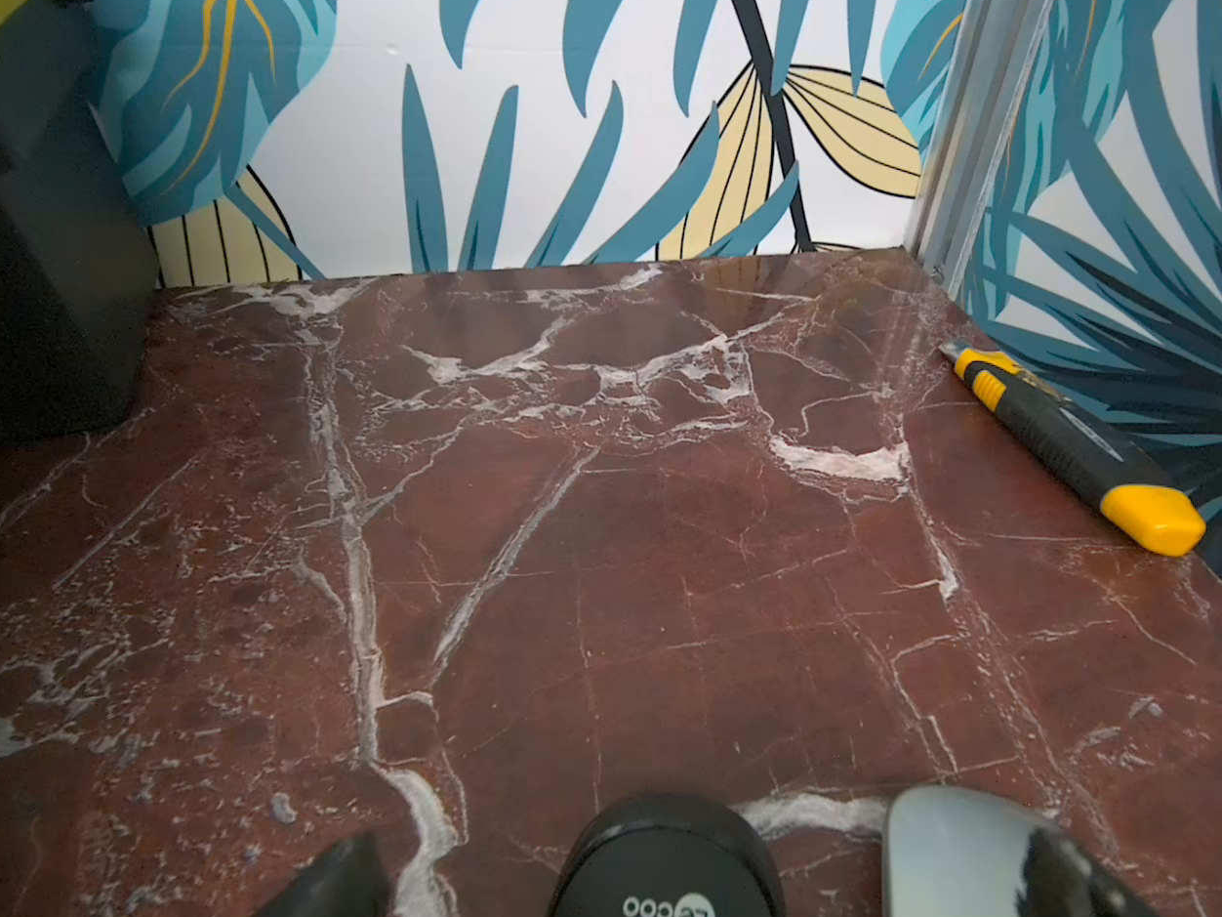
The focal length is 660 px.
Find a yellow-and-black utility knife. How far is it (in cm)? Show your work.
Position in the image: (1088, 454)
Endpoints: (963, 343), (1193, 546)
Apparent size = √((1193 − 963)² + (546 − 343)²) = 307 px
Physical size ≈ 14.2 cm
Distance = focal length × physical size / apparent size = 660 × 14.2 / 307 = 30.5 cm
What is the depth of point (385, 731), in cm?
20.3
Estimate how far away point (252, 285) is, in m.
0.37
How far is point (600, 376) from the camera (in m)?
0.34
